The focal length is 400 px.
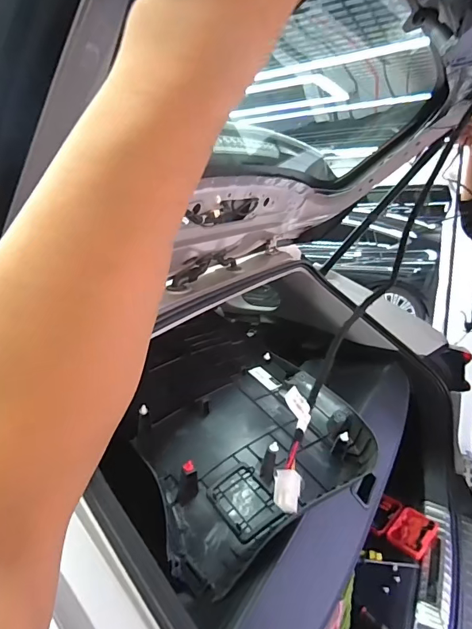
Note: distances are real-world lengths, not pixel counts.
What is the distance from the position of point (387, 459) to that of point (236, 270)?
636 mm

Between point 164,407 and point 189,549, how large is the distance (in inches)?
11.35

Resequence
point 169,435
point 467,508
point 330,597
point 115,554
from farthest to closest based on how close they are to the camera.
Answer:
point 467,508 > point 169,435 > point 330,597 > point 115,554

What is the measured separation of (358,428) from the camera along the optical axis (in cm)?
100.0

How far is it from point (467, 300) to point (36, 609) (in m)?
2.584

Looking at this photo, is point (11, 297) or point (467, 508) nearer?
point (11, 297)

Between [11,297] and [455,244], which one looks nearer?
[11,297]

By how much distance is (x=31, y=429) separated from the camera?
0.545 ft

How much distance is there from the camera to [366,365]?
152.2cm

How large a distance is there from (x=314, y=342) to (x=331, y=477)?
733 mm

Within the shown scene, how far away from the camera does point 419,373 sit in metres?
1.382

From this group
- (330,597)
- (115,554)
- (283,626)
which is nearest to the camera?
(115,554)

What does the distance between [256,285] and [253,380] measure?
0.990 feet

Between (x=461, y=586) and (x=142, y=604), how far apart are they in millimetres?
1107

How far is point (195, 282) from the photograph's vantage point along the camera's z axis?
0.961 metres

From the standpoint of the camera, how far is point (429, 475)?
1.465 meters

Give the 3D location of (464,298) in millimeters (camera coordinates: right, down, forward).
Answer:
(1357, -98, 2372)

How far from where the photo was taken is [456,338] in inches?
98.13

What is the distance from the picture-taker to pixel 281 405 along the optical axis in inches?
40.88

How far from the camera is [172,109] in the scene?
15.2 cm

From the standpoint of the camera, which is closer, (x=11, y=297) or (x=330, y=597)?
(x=11, y=297)

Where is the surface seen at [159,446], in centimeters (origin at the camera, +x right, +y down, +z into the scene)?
(-16.3, 28.2, 88.0)

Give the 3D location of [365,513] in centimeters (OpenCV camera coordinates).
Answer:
(28.8, 44.0, 91.1)
